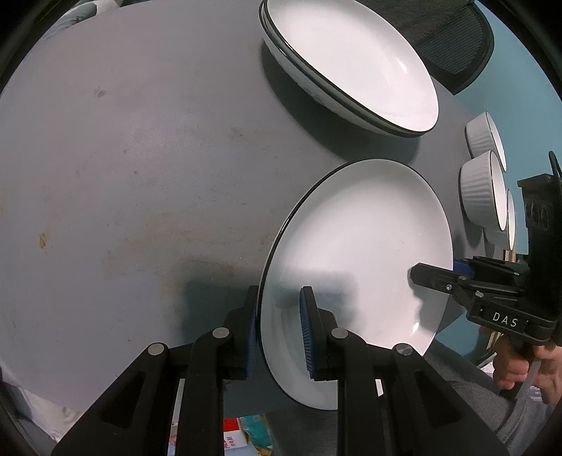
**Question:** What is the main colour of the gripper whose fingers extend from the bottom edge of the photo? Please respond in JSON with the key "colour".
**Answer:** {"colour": "black"}

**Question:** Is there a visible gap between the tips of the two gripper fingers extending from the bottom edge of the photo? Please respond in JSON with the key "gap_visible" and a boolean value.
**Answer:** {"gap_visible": true}

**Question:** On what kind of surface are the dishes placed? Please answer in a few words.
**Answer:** A grey tabletop

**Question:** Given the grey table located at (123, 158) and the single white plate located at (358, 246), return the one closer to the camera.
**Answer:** The grey table

